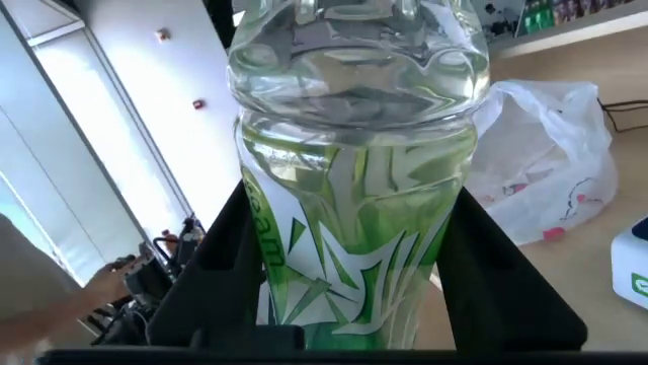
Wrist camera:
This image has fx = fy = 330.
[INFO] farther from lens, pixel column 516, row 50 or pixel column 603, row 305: Pixel column 516, row 50
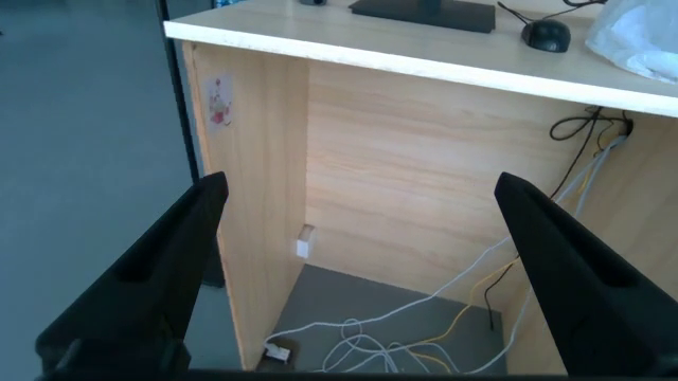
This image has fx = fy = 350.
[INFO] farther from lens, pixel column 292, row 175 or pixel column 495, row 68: Pixel column 292, row 175
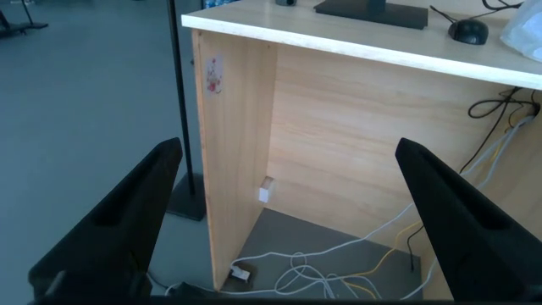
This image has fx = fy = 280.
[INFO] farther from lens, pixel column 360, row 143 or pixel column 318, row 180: Pixel column 318, row 180
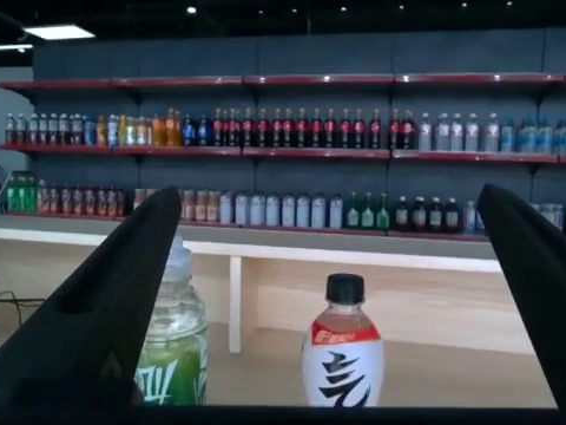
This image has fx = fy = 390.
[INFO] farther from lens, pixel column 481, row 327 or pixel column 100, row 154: Pixel column 100, row 154
